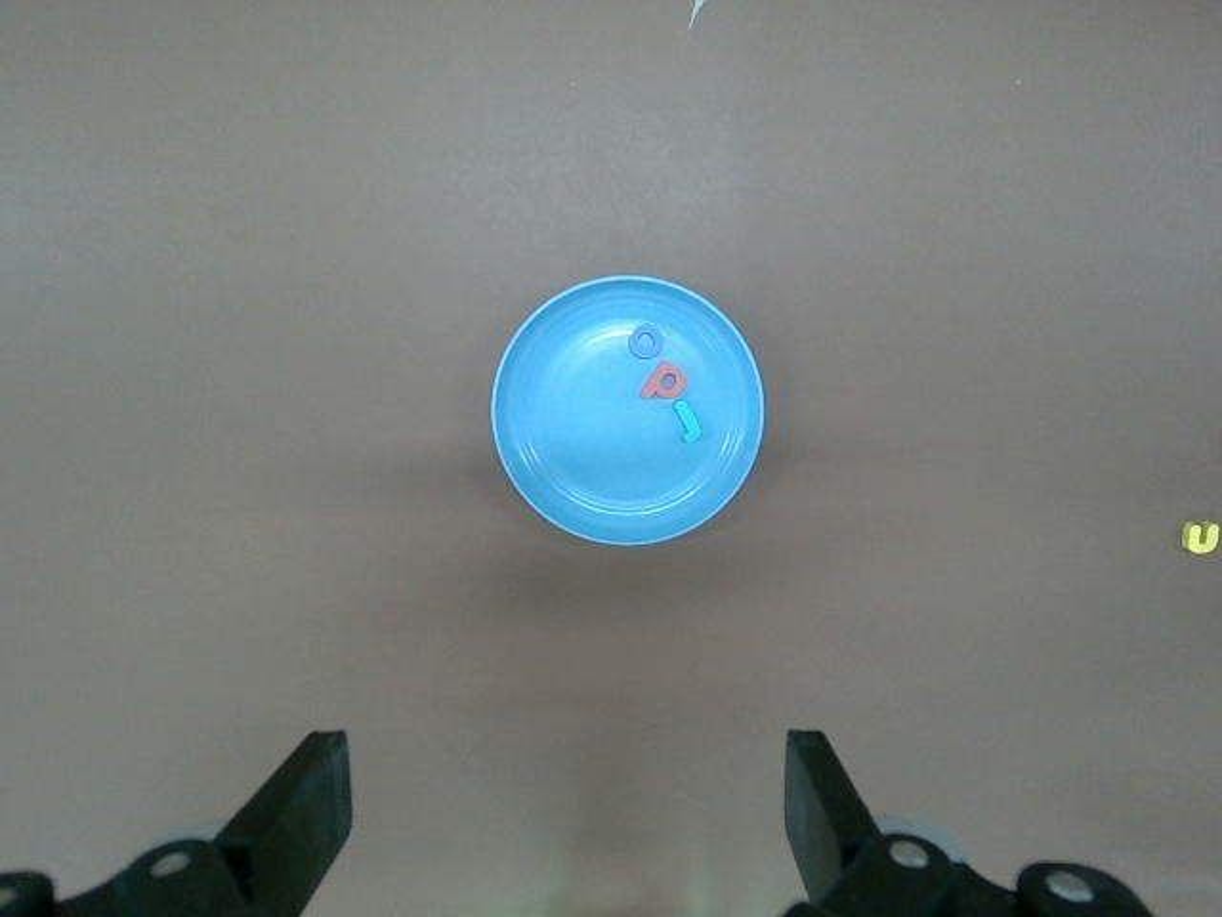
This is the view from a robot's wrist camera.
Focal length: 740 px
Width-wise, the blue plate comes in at 19.7 cm.
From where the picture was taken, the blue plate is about 55.1 cm away.
